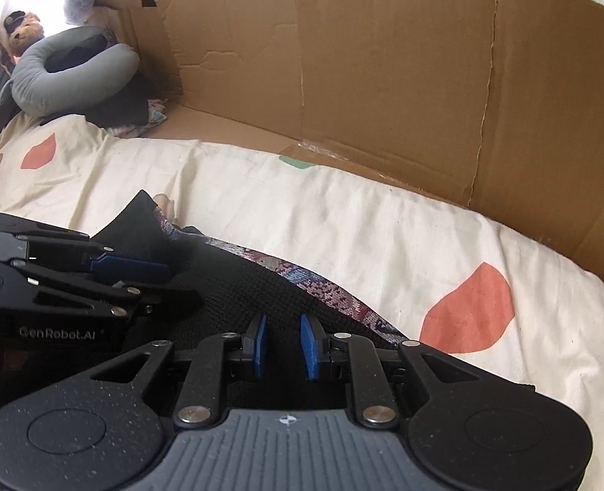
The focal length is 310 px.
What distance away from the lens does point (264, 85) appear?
0.37 metres

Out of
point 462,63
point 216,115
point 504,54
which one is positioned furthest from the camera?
point 216,115

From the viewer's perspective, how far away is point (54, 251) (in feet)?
0.42

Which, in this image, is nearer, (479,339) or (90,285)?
(90,285)

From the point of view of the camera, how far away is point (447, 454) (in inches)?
1.68

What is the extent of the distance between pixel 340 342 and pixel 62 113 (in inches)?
22.61

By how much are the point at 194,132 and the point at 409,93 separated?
33.0 cm

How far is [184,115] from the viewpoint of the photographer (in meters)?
0.49

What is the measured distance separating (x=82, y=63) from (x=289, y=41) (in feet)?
1.48

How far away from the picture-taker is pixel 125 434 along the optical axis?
45 mm

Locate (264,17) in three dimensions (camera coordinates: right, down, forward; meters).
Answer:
(-0.041, -0.266, 0.294)

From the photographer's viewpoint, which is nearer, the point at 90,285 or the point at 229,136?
the point at 90,285

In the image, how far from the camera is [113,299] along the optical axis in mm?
121

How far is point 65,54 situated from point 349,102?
58.8 centimetres

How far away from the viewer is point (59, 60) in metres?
0.40

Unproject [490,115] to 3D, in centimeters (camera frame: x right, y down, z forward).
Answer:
(14.7, -10.0, 19.6)

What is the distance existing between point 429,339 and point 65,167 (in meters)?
0.49

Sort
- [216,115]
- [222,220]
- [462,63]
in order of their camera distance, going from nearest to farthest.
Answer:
1. [462,63]
2. [222,220]
3. [216,115]

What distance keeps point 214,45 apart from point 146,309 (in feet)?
1.32

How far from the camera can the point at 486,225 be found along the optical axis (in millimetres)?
224

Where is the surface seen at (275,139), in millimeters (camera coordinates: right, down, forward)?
(-34, -139, 392)

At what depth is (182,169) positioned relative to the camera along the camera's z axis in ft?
1.02

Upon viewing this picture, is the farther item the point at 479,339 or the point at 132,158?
the point at 132,158
